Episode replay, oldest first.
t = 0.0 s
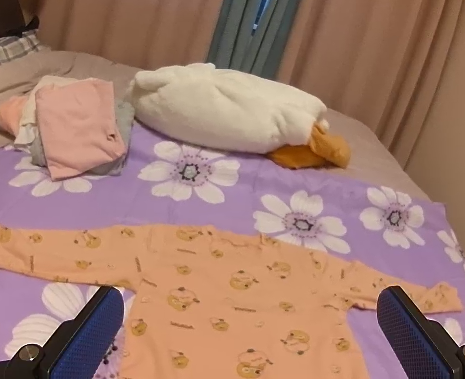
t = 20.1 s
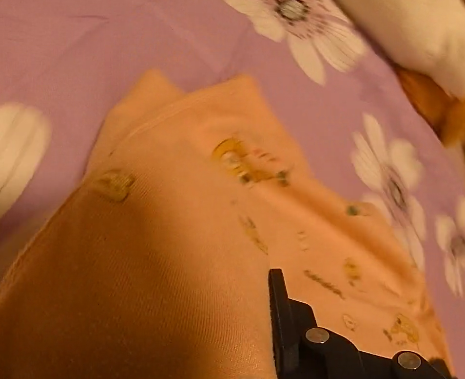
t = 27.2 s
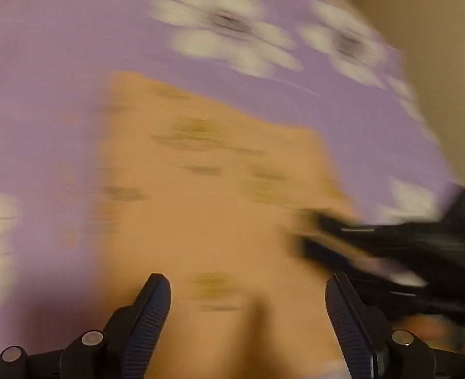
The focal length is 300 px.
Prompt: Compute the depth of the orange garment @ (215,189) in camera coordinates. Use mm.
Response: 242

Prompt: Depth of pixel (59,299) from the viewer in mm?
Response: 150

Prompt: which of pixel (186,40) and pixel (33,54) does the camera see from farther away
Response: pixel (186,40)

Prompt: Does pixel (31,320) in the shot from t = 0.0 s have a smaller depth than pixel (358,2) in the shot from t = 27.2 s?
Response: Yes.

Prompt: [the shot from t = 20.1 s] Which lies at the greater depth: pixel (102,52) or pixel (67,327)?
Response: pixel (102,52)

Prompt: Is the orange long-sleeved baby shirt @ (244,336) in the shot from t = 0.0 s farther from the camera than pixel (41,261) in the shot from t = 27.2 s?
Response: Yes.

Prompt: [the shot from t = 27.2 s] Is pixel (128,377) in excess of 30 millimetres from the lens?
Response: Yes.

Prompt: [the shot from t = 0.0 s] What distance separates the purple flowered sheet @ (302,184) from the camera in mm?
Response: 782

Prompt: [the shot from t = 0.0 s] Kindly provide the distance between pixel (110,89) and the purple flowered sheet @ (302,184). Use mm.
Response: 564

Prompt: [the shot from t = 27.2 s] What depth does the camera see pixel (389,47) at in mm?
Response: 684

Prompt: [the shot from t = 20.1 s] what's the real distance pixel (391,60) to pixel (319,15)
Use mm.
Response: 157

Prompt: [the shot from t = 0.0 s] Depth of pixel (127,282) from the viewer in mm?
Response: 420

